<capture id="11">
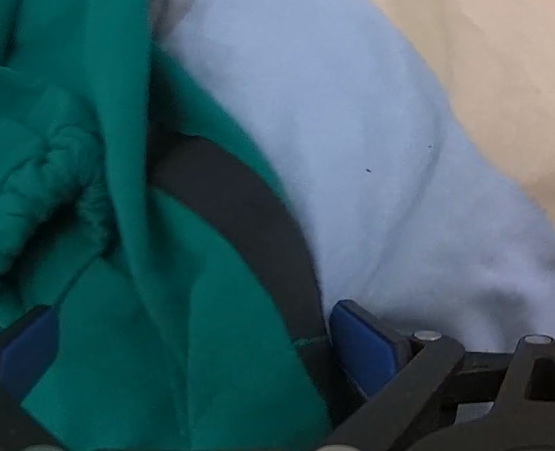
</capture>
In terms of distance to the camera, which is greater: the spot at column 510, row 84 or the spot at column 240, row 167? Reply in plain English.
That's the spot at column 240, row 167.
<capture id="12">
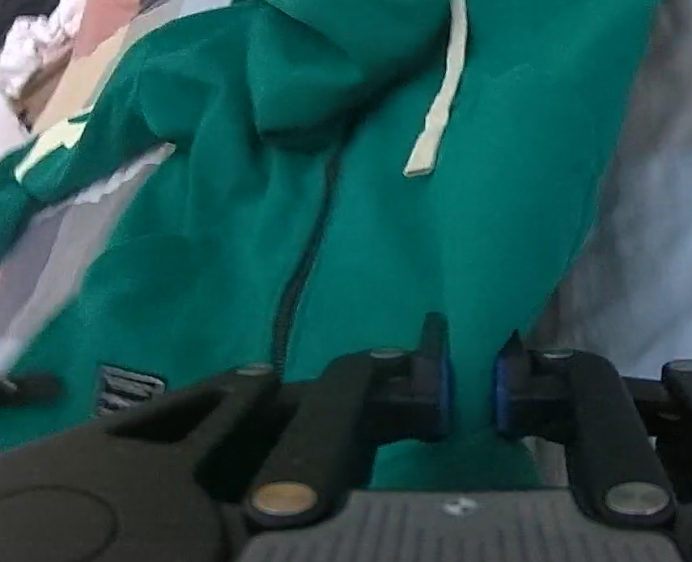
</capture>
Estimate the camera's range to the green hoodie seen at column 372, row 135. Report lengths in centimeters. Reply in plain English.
Around 36.6 centimeters.
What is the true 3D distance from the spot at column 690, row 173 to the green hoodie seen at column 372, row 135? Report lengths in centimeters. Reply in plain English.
Around 19.2 centimeters, point to point.
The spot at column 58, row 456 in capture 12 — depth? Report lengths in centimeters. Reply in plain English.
It's 6.8 centimeters away.
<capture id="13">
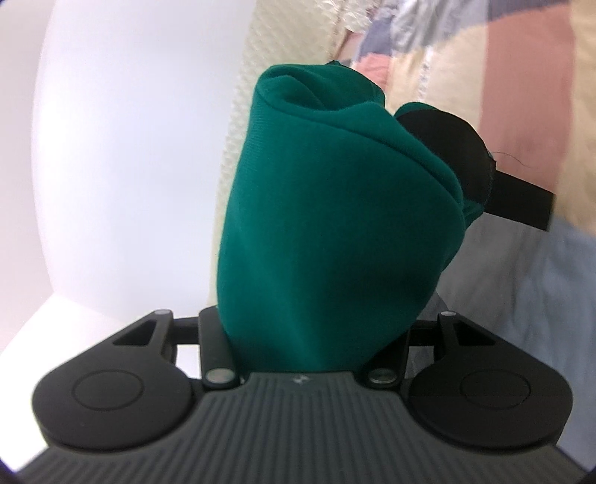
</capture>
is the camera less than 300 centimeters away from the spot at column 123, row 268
Yes
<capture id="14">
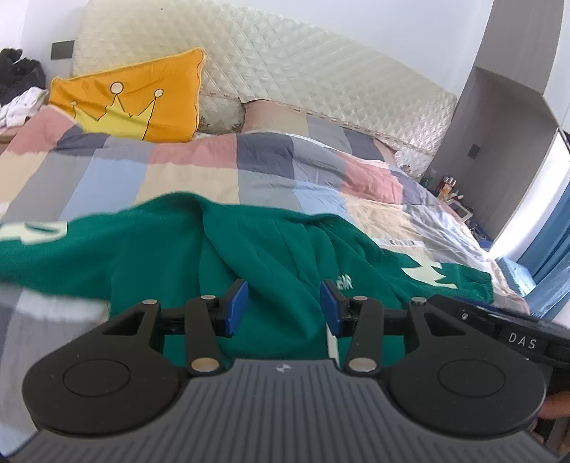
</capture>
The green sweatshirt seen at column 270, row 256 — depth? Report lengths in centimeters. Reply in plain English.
44.5 centimeters or so.
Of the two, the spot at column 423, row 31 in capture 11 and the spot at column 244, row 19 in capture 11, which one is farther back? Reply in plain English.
The spot at column 244, row 19 in capture 11 lies farther out.
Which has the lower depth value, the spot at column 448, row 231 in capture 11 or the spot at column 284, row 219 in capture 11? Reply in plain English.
The spot at column 448, row 231 in capture 11 is closer.
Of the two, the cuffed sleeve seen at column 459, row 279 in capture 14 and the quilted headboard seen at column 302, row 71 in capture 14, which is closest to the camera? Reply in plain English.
Pretty sure it's the cuffed sleeve.
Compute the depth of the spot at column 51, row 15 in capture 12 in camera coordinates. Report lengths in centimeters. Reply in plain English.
It's roughly 129.8 centimeters from the lens.
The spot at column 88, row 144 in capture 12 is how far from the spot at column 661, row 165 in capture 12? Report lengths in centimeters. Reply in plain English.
Straight line: 55.2 centimeters.
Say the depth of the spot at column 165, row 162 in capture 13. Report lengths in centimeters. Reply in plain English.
Roughly 124.7 centimeters.
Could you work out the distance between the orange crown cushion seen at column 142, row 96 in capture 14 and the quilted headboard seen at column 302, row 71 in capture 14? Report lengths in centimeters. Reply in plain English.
About 61.4 centimeters, straight-line.
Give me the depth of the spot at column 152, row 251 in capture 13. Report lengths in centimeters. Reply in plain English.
Close to 146.1 centimeters.
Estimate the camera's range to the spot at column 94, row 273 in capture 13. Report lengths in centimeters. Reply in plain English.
147.4 centimeters.
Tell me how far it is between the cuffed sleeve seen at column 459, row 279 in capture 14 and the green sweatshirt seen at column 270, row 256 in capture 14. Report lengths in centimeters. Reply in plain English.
About 56.0 centimeters, straight-line.
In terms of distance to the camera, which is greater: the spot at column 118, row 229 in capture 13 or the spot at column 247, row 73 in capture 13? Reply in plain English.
It's the spot at column 118, row 229 in capture 13.
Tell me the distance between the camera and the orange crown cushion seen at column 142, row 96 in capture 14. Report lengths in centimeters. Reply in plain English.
Approximately 73.6 centimeters.
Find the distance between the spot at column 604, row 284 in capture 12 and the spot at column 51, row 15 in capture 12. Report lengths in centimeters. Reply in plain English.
About 151.6 centimeters apart.
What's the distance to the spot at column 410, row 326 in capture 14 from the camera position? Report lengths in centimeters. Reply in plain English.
Estimated at 8.2 centimeters.
